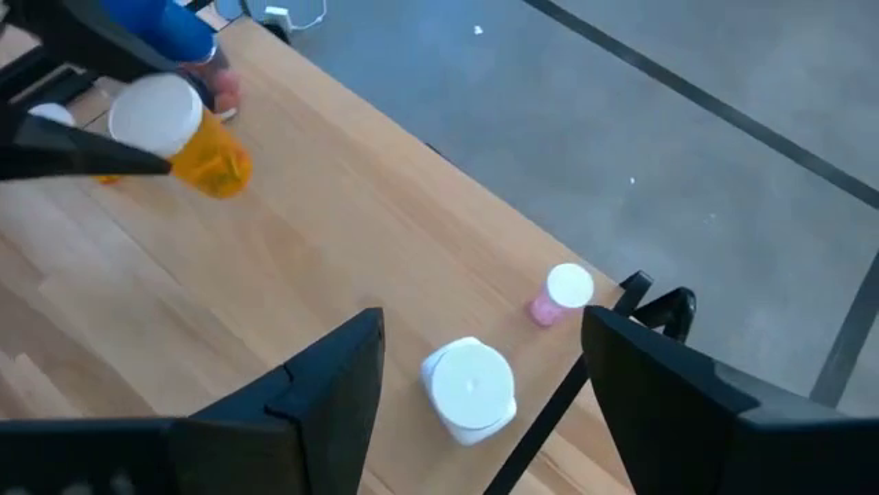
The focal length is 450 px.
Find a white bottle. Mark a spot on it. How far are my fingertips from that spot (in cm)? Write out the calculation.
Where the fingertips would meet: at (491, 324), depth ≈ 10.9 cm
White bottle: at (470, 389), depth ≈ 20.8 cm
Ahead = object depth − fingertip depth = 20.8 − 10.9 = 9.9 cm
Right of the fingertips ≈ 0.0 cm
Down from the fingertips ≈ 4.7 cm
Straight-line distance = √(ahead² + right² + down²) = √(9.9² + 0.0² + 4.7²) = 11.0 cm
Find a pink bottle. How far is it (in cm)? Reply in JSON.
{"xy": [561, 293], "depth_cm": 24.9}
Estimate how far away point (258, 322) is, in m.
0.298
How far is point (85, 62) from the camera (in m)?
0.224
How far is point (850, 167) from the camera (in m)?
1.566
